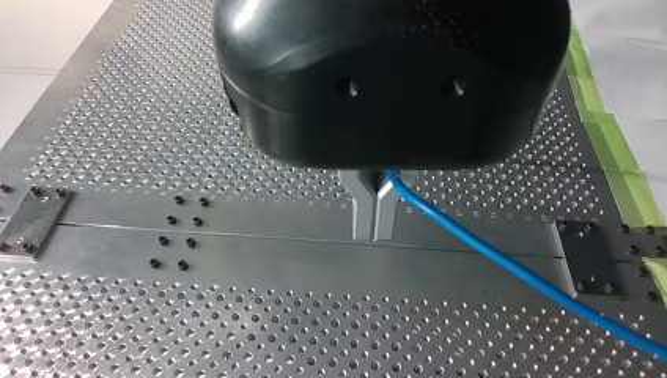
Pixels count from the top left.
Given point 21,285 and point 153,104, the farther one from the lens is point 153,104.
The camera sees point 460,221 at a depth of 565 mm.
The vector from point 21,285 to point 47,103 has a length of 313 mm.
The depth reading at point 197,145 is 640 mm.
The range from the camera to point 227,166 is 617 mm.
